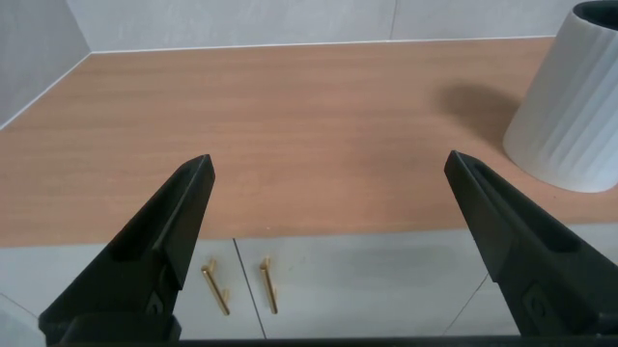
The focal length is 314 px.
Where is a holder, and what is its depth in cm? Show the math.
Pixel: (570, 106)
Opposite edges: (560, 27), (560, 187)
Size in the image = 187 - 27 = 160 px
Real size ≈ 19.6 cm
Distance = focal length * real size / size in the image = 314 * 19.6 / 160 = 38.5 cm
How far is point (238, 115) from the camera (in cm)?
54.7
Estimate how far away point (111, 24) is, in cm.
73.6
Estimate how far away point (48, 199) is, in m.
0.40
